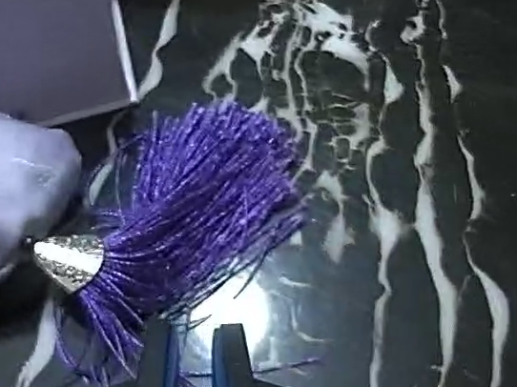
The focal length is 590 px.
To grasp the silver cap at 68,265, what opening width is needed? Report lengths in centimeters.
1.8 centimeters
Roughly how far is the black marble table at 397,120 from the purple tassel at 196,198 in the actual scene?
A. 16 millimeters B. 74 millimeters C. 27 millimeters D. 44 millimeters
B.
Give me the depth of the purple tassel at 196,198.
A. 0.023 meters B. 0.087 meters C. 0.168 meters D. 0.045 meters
C.
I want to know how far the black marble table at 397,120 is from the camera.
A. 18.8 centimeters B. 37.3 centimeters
A.
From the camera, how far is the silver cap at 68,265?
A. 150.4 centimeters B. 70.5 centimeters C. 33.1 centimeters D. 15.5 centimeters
D.
